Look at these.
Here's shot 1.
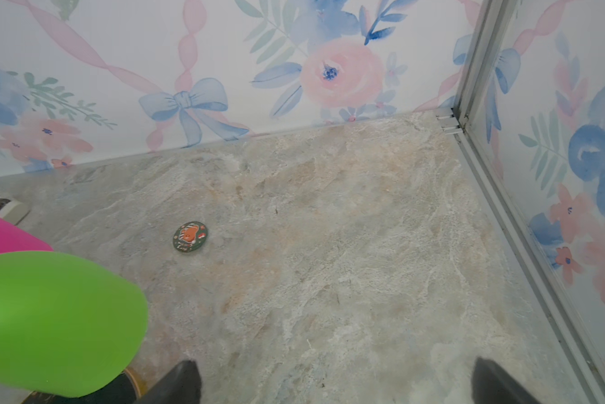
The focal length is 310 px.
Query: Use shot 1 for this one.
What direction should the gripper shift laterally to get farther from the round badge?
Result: Right.
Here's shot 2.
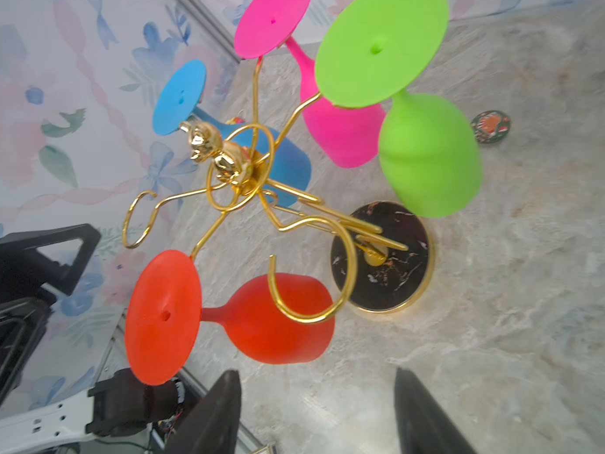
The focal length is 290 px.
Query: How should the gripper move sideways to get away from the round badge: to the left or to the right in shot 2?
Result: Left.
